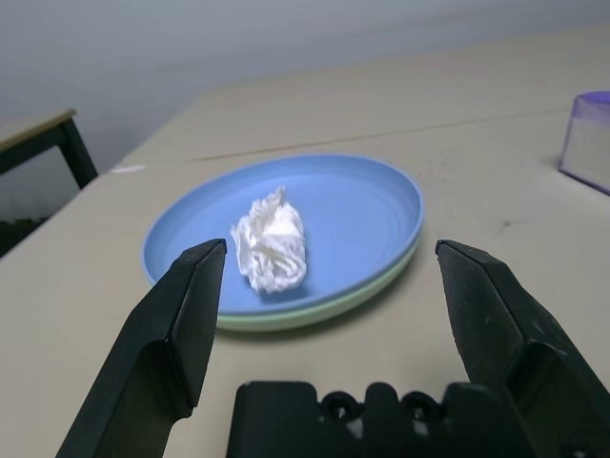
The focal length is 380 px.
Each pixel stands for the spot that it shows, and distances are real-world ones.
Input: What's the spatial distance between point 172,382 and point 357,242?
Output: 18.4 centimeters
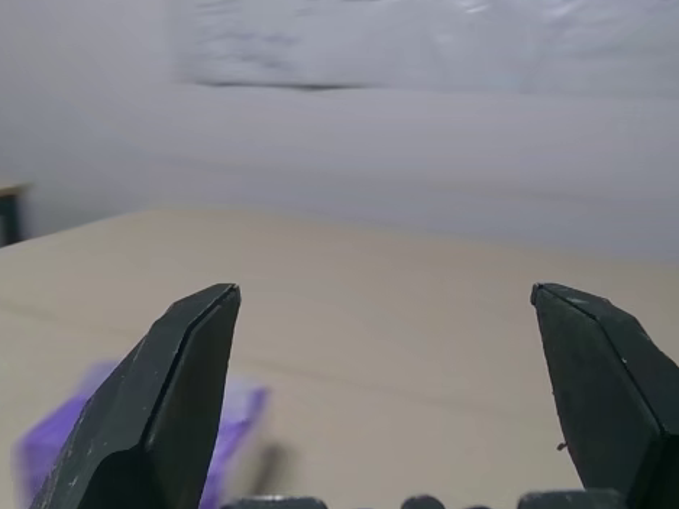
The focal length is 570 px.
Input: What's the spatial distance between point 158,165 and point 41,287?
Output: 86.5 centimeters
